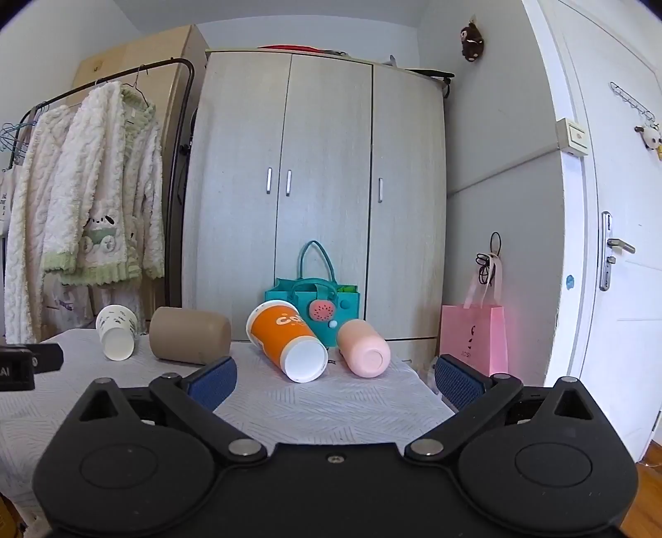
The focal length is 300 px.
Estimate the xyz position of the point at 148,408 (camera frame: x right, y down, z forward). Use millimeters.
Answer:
(-53, 34, 72)

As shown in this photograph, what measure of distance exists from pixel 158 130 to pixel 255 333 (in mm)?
966

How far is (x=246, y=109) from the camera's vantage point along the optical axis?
101.1 cm

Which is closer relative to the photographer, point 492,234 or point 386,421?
point 386,421

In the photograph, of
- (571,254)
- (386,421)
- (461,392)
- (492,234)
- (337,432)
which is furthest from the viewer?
(492,234)

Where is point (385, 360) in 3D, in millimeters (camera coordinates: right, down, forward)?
(68, 94, 397)

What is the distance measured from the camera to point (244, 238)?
1.078 meters

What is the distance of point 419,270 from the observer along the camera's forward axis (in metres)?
1.235

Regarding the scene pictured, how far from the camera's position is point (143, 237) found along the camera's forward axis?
3.102 feet

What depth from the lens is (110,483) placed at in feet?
0.121

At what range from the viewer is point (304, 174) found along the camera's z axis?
1.095 m

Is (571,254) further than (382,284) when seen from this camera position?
No

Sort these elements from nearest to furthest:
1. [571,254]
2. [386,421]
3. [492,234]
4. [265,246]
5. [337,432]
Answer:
[337,432]
[386,421]
[571,254]
[492,234]
[265,246]

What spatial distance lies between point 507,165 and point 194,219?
110.0 centimetres

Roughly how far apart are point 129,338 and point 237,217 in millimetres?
775

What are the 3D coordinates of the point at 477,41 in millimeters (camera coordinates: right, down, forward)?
(564, -970, 818)

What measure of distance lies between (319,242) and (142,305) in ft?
2.430

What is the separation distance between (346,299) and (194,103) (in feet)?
3.877

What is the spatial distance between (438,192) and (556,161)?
2.080 ft

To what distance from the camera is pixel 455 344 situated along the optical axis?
3.290ft

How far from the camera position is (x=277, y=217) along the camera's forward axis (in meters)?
1.093

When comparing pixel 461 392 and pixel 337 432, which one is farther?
pixel 337 432

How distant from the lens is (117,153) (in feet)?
2.235
